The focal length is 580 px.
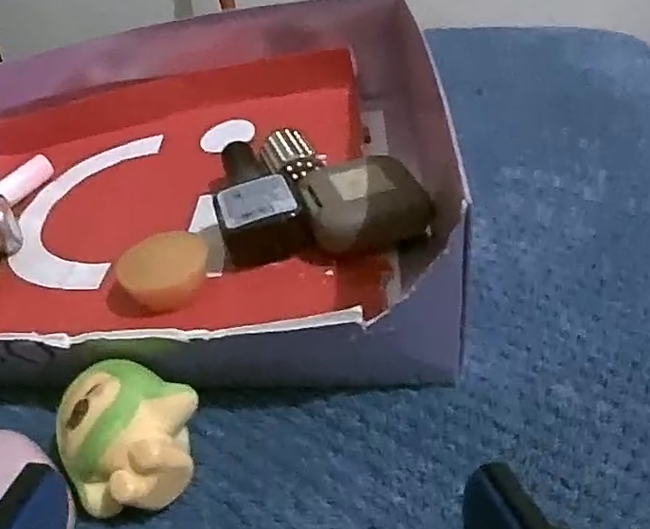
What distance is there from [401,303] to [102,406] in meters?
0.09

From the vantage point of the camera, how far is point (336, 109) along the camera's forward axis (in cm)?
32.8

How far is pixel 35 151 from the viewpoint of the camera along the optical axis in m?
0.36

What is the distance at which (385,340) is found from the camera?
0.16 m

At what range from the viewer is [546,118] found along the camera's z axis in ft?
1.04

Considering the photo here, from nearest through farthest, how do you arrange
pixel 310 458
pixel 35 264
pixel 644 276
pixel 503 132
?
pixel 310 458 → pixel 644 276 → pixel 35 264 → pixel 503 132

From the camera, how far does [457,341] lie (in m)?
0.17

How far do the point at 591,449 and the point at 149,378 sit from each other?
5.23 inches

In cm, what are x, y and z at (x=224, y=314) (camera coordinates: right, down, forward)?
(-3.8, 1.9, 21.7)

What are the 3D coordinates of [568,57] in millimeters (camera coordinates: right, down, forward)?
(186, -158, 395)

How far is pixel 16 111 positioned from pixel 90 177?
3.88 inches

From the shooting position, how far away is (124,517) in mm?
155

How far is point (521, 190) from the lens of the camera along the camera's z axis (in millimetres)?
263

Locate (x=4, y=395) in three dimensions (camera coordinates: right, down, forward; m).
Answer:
(-0.123, 0.049, 0.195)

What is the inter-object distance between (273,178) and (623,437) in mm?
168

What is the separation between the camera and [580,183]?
0.861ft

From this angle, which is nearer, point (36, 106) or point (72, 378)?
point (72, 378)

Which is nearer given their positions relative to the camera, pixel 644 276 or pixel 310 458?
pixel 310 458

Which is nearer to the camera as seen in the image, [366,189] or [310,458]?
[310,458]

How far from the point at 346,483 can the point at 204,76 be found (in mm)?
267

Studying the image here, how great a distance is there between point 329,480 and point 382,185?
0.394 ft

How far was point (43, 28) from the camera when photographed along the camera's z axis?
1.34 meters

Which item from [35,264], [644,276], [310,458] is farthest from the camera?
[35,264]
